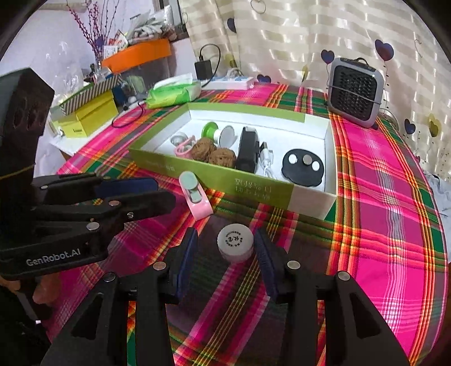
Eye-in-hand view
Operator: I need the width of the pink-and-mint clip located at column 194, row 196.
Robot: around 1.9 cm
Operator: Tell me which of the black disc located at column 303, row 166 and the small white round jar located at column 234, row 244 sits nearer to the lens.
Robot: the small white round jar
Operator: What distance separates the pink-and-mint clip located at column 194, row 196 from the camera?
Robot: around 15.5 cm
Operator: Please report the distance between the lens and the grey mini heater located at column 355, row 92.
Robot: around 22.7 cm
